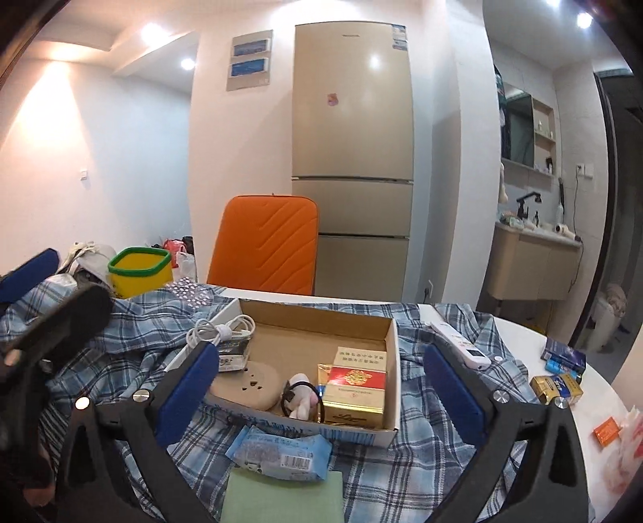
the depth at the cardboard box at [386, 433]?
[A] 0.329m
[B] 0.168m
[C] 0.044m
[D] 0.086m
B
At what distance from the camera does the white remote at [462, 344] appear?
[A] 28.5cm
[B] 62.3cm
A
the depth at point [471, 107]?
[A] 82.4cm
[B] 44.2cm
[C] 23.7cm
A
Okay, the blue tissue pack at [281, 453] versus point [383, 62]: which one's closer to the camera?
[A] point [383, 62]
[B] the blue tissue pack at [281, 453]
B
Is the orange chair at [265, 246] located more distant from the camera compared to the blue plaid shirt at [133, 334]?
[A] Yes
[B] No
A
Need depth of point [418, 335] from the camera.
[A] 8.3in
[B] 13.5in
B
